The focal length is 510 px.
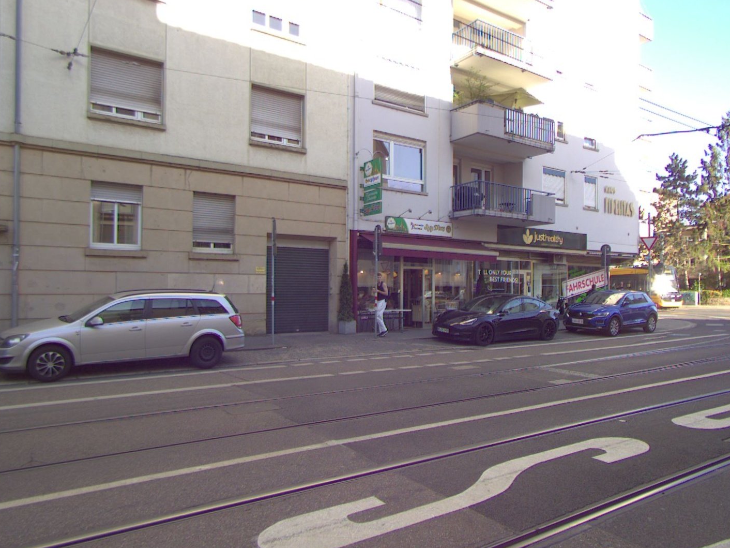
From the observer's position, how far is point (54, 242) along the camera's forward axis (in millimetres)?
12231

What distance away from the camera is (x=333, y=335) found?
14636mm

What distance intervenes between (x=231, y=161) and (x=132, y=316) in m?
6.27

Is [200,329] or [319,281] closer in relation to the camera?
[200,329]

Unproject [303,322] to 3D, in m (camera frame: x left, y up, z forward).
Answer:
(1.96, -1.50, 16.26)

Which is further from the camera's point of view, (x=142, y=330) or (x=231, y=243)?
(x=231, y=243)

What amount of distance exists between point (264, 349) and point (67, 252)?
17.3 feet

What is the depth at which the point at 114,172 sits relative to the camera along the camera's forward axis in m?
12.9

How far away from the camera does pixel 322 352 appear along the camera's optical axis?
1202cm

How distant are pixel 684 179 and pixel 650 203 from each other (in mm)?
11399

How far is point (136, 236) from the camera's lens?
13406mm

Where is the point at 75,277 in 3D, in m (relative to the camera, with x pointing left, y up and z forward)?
(7.05, -0.09, 12.43)

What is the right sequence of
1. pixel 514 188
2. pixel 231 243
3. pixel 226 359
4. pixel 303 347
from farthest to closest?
1. pixel 514 188
2. pixel 231 243
3. pixel 303 347
4. pixel 226 359

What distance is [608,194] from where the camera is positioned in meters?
24.9

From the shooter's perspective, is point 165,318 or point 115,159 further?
point 115,159

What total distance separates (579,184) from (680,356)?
14.5 m

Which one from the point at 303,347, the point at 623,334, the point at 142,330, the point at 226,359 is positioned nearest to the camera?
the point at 142,330

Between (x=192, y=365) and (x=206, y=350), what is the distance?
395mm

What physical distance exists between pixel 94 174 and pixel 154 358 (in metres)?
5.01

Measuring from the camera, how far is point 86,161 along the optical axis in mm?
12591

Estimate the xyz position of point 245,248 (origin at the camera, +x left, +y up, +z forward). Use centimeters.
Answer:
(347, 72, 1479)

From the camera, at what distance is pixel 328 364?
33.8ft

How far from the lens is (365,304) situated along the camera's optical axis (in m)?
17.8
